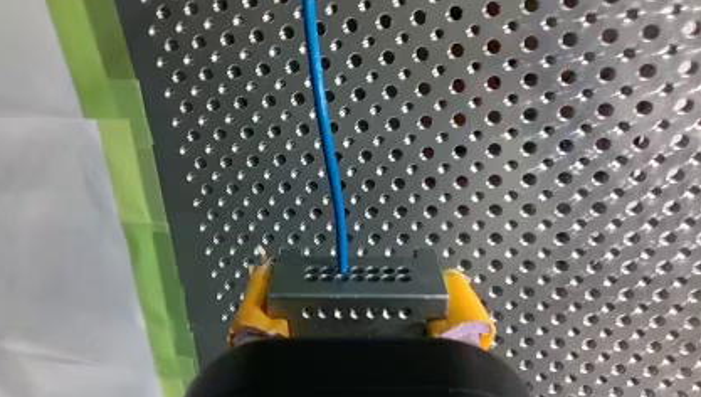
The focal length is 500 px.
The depth gap between the dark grey connector located at (x=357, y=288) and the farther surface at (x=36, y=49) is 243 mm.
The depth gap between the surface at (x=46, y=110) and the farther surface at (x=42, y=293) is 89 mm.
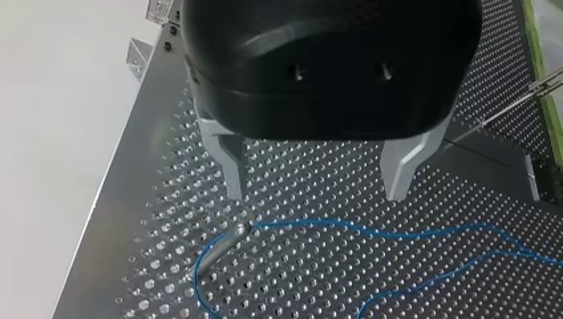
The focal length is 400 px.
The depth gap between the surface at (x=295, y=176) and the farther surface at (x=534, y=301) is 99 mm.
